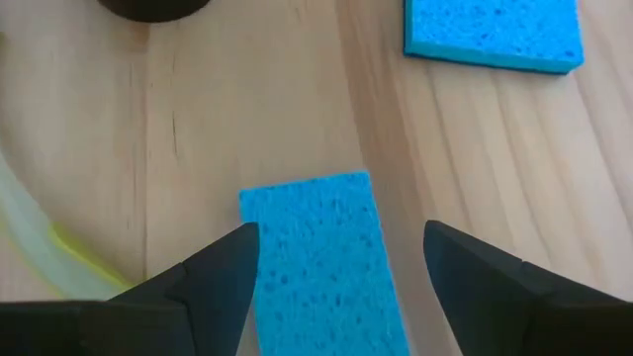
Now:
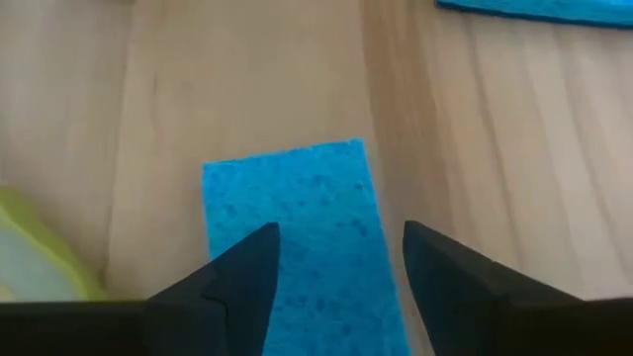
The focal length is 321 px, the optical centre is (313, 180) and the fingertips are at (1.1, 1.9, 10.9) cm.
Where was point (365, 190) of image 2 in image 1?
[370, 212]
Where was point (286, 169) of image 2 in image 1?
[308, 195]
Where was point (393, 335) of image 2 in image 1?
[393, 322]
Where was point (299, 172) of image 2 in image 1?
[318, 197]
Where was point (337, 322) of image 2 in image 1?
[351, 314]
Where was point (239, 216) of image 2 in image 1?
[272, 232]
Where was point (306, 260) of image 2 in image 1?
[326, 266]
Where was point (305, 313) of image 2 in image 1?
[326, 308]
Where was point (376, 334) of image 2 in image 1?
[380, 322]
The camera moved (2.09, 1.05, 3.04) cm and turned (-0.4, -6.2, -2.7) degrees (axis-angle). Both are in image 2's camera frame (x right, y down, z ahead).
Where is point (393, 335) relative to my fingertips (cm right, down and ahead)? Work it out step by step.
In image 1: (393, 322)
Lens distortion: small
Without the rotation = (393, 322) rotated by (0.4, 6.2, 2.7) degrees = (424, 328)
Shift in x = 424 - 393 = 31 px
Pixels from centre = 424 - 313 = 111 px
Depth = (focal length * move right - pixels from centre * move ahead) / shift = (321 * 2.09 - 111 * 3.04) / 31 = (670.89 - 337.44) / 31 = 333.45 / 31 = 10.8 cm
Right of the camera = (x - centre x) * depth / focal length = (393 - 313) * 10.8 / 321 = 2.7 cm
Down from the camera = (y - centre y) * depth / focal length = (335 - 180) * 10.8 / 321 = 5.2 cm
From the fingertips = (right, down, depth) - fingertips = (2.7, 5.2, 10.8) - (1.1, 1.9, 10.9) = (1.6, 3.3, -0.1) cm
Would the fingertips close on that exact spot? no
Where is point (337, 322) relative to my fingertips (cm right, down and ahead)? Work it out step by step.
In image 1: (351, 314)
Lens distortion: small
Without the rotation = (351, 314) rotated by (0.4, 6.2, 2.7) degrees = (380, 316)
Shift in x = 380 - 337 = 43 px
Pixels from centre = 380 - 313 = 67 px
Depth = (focal length * move right - pixels from centre * move ahead) / shift = (321 * 2.09 - 67 * 3.04) / 43 = (670.89 - 203.68) / 43 = 467.21 / 43 = 10.9 cm
Right of the camera = (x - centre x) * depth / focal length = (337 - 313) * 10.9 / 321 = 0.8 cm
Down from the camera = (y - centre y) * depth / focal length = (322 - 180) * 10.9 / 321 = 4.8 cm
From the fingertips = (right, down, depth) - fingertips = (0.8, 4.8, 10.9) - (1.1, 1.9, 10.9) = (-0.3, 2.9, 0.0) cm
Would the fingertips close on that exact spot? no
